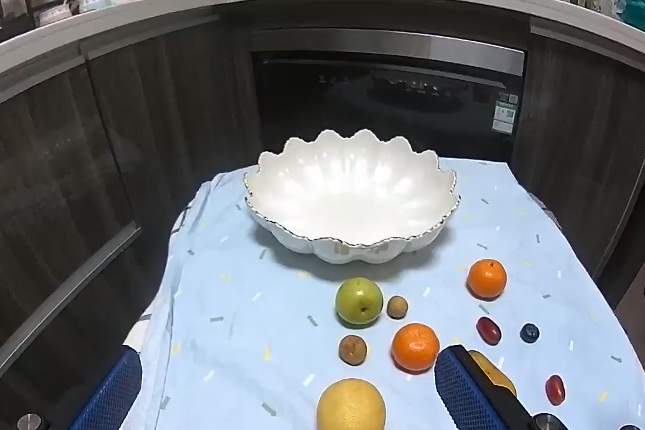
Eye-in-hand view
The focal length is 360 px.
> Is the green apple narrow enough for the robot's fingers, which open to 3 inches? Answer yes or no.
yes
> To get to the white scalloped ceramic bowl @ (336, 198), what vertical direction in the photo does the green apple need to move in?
up
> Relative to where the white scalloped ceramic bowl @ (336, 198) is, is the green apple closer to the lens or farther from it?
closer
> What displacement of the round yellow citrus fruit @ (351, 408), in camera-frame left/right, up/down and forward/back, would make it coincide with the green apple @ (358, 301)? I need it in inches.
right: 0.8 / up: 2.6 / forward: 4.0
